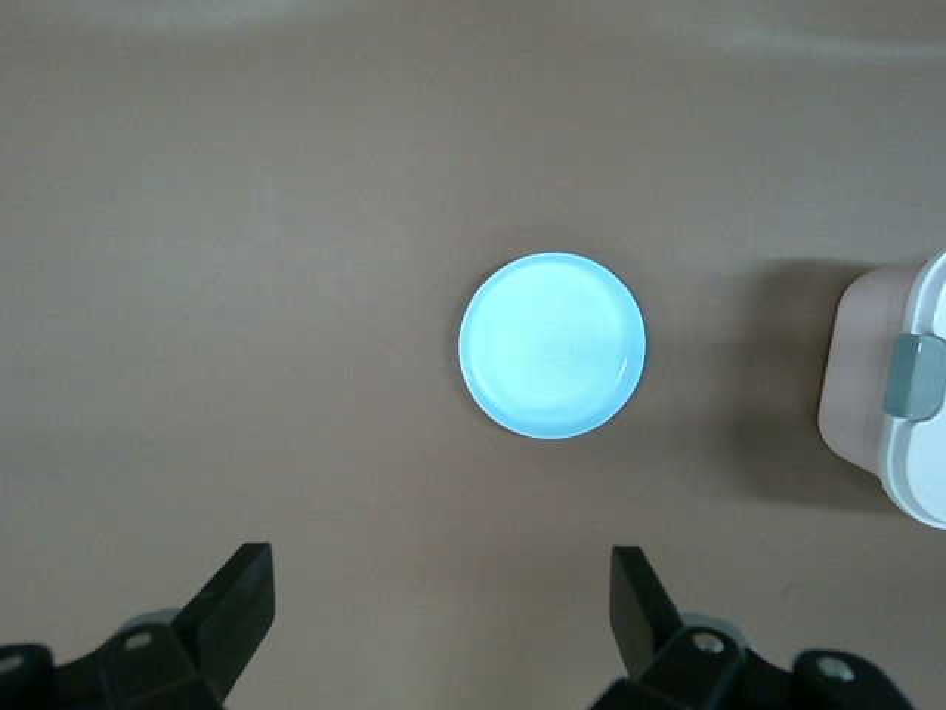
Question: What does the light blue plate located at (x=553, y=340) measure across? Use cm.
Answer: Probably around 18.5 centimeters.

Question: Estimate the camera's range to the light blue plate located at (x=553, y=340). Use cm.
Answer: 58.5 centimeters, roughly.

